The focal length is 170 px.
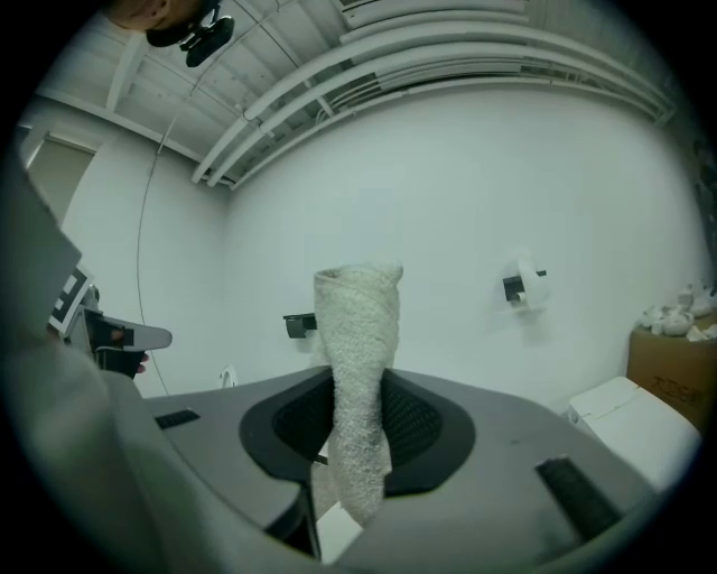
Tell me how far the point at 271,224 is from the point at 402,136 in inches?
48.20

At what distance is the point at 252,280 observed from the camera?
1.327 meters

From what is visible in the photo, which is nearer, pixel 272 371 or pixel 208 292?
pixel 272 371

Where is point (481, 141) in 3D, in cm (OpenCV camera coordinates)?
(77.0, -85.8, 72.3)

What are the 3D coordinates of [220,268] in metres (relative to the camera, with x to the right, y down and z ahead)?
(-1.535, -0.126, 1.582)

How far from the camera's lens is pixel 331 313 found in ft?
0.346

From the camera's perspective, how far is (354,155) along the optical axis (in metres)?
1.062

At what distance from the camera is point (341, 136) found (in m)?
1.144

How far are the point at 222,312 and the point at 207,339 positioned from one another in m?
0.325

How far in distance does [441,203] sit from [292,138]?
5.613ft

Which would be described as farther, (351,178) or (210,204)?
(210,204)

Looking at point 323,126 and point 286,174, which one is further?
point 286,174

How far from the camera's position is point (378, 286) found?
111 mm

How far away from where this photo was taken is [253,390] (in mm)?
62

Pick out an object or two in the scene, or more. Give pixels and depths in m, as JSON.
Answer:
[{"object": "cloth", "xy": [357, 381], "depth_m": 0.094}]

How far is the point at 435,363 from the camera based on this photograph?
0.736m

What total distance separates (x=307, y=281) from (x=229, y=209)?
1715mm

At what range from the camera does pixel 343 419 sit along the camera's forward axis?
0.088 meters
